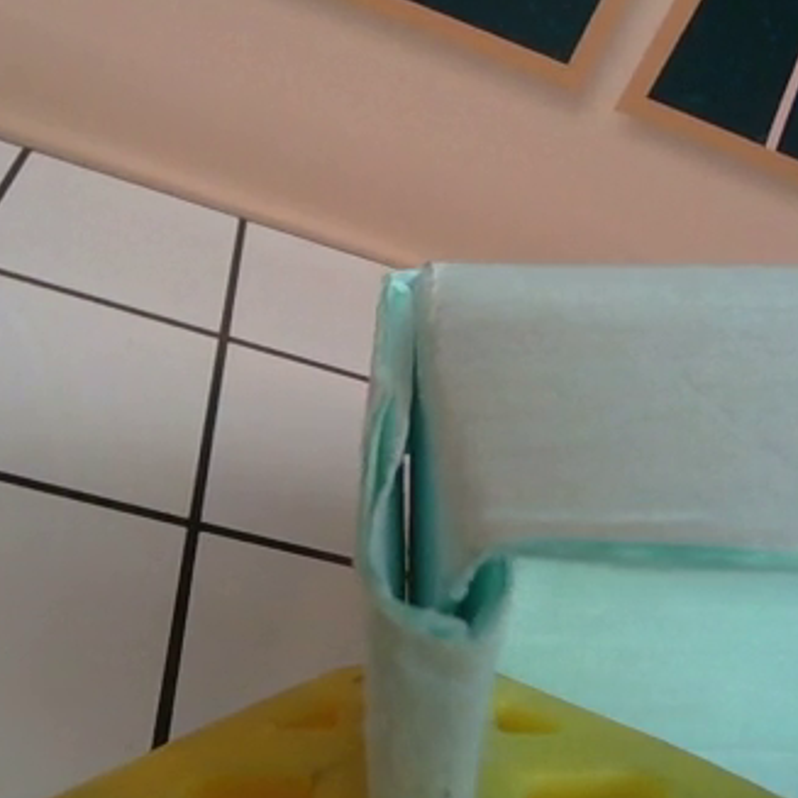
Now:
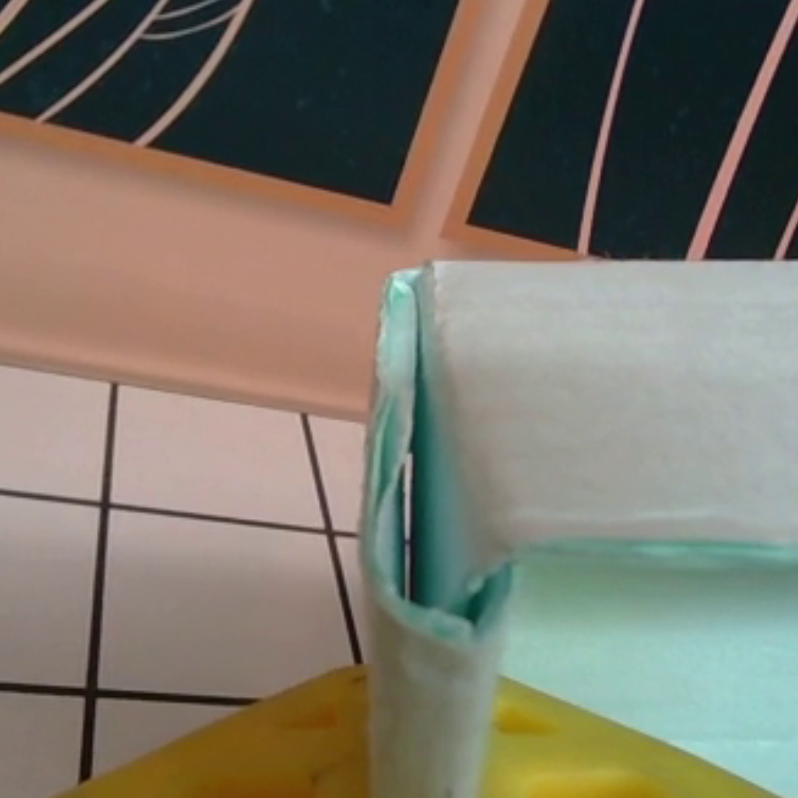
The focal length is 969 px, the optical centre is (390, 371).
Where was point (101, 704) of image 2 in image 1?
[204, 539]
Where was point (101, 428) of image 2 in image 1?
[226, 263]
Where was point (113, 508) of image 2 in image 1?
[232, 343]
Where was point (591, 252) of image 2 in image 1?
[780, 150]
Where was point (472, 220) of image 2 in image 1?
[654, 94]
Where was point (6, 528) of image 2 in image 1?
[118, 343]
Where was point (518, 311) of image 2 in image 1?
moved
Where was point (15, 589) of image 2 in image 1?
[123, 406]
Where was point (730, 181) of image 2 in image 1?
out of view
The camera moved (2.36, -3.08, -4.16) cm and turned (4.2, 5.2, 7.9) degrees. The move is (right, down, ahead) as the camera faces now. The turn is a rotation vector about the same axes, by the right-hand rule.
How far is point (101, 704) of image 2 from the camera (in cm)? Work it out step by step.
Match in image 1: (204, 539)
Lens distortion: small
Corrected for the turn = (204, 539) rotated by (-4.2, -5.2, -7.9) degrees = (138, 649)
Disparity in y = 649 - 704 = -55 px
Pixels from centre = 649 - 371 = 278 px
Depth = (focal length * move down - pixels from centre * move ahead) / disparity = (969 * (-3.08) - 278 * (-4.16)) / (-55) = (-2984.52 - (-1156.48)) / (-55) = -1828.04 / (-55) = 33.2 cm
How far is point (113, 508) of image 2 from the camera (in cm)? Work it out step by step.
Match in image 1: (232, 343)
Lens distortion: small
Corrected for the turn = (232, 343) rotated by (-4.2, -5.2, -7.9) degrees = (143, 443)
Disparity in y = 443 - 508 = -65 px
Pixels from centre = 443 - 371 = 72 px
Depth = (focal length * move down - pixels from centre * move ahead) / disparity = (969 * (-3.08) - 72 * (-4.16)) / (-65) = (-2984.52 - (-299.52)) / (-65) = -2685 / (-65) = 41.3 cm
